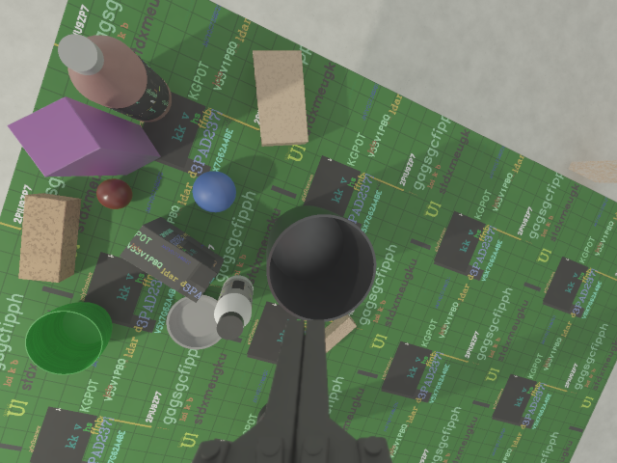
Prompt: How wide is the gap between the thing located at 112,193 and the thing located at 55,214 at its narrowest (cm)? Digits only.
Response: 3

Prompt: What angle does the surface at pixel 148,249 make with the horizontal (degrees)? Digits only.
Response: 0

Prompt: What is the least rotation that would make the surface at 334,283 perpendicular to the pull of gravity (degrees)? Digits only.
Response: 88

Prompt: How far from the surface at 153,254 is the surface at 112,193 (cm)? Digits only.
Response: 10

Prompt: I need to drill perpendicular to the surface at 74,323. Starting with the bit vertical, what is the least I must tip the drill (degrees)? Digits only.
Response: 0

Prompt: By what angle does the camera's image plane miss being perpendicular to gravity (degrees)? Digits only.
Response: 12

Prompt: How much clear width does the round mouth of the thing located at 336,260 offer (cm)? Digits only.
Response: 12

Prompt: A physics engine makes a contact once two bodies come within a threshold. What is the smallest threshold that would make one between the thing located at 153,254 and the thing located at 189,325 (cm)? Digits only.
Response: 1

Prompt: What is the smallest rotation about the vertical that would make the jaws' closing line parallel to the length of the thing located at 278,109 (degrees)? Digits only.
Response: 86

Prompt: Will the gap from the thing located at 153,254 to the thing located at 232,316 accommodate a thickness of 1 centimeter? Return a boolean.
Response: True

